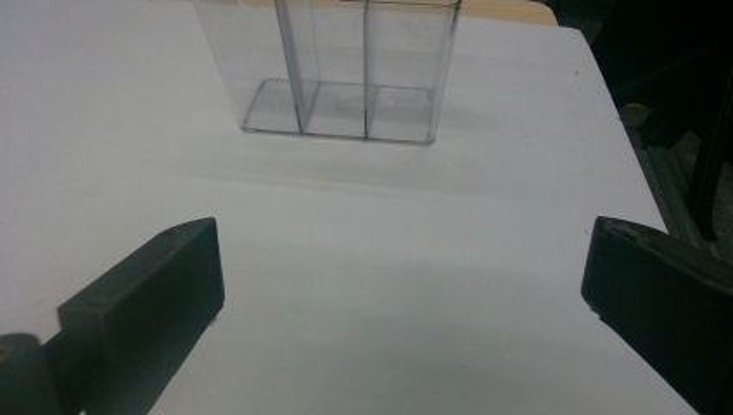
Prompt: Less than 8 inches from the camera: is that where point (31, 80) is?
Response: Nope

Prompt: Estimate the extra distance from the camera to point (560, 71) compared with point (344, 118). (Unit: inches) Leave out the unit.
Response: 2.3

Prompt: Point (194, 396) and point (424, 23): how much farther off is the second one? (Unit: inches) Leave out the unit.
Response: 1.4

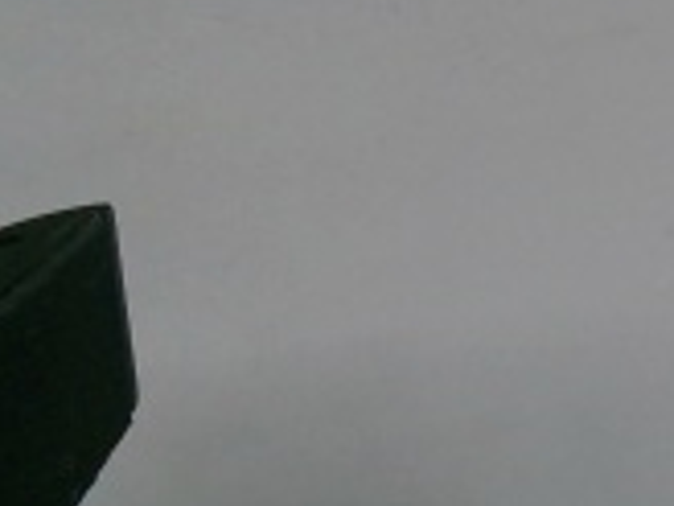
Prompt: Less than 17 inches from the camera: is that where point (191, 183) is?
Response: Yep

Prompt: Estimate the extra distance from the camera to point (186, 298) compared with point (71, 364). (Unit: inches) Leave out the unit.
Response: 4.5

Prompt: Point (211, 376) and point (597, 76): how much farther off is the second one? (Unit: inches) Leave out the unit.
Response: 2.5

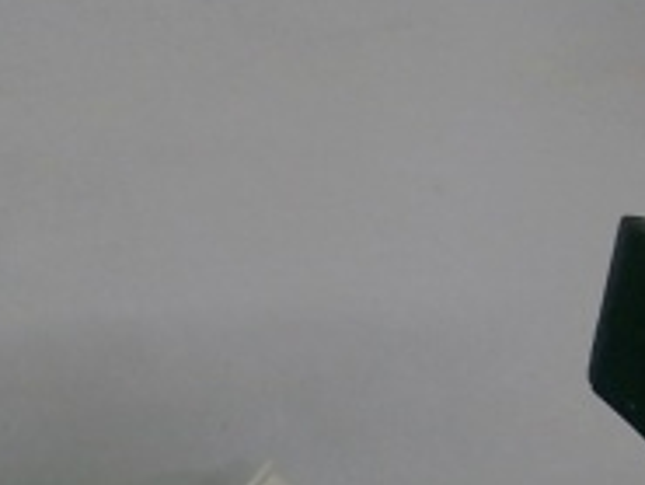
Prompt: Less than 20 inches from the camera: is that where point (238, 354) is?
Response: Yep

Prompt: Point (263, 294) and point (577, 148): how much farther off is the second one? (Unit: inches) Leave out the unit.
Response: 2.9

